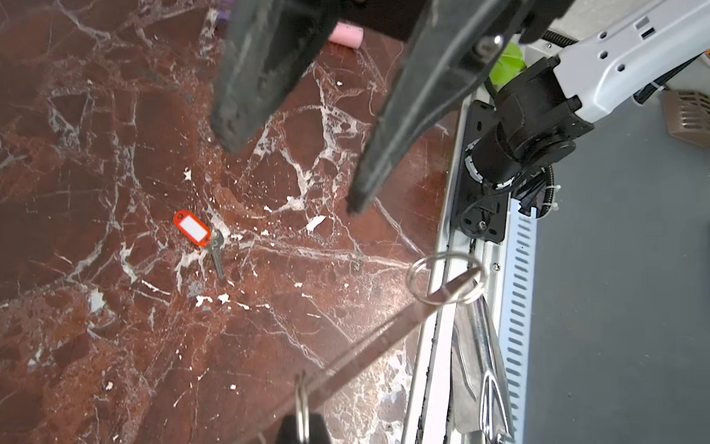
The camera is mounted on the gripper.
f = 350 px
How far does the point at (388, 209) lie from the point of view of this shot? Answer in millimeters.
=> Close to 460 mm.
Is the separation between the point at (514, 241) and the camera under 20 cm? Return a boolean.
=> false
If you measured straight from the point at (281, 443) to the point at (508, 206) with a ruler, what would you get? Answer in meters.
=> Best guess: 0.491 m.
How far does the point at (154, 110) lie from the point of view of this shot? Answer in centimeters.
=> 40.9 cm, roughly.
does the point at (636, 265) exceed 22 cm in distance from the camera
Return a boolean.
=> true
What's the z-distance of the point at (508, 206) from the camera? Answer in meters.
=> Roughly 0.513 m from the viewpoint.
